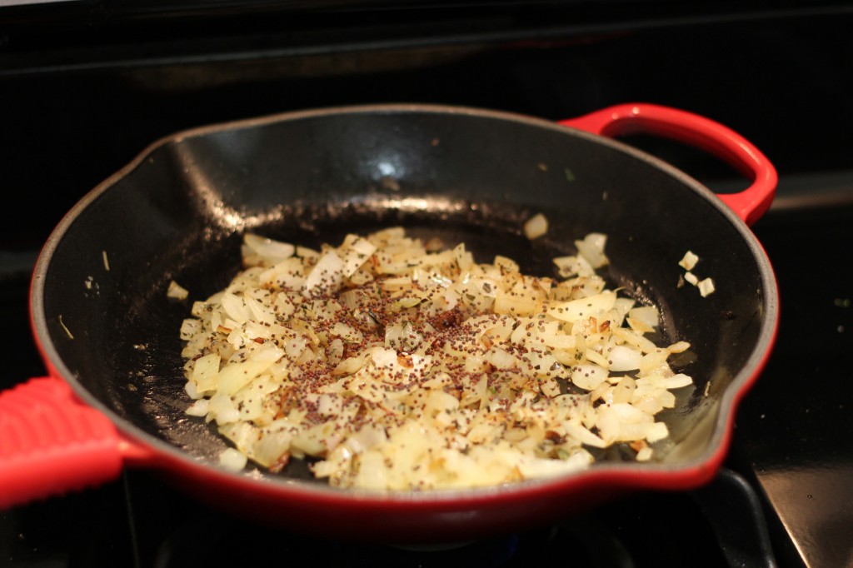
Give the true size of the pan rim along its longest axis. Measure in cm.

I'd put the pan rim at 26.0cm.

How far is the pan rim from me, looking through this camera? Measure in cm.

Looks like 39.6cm.

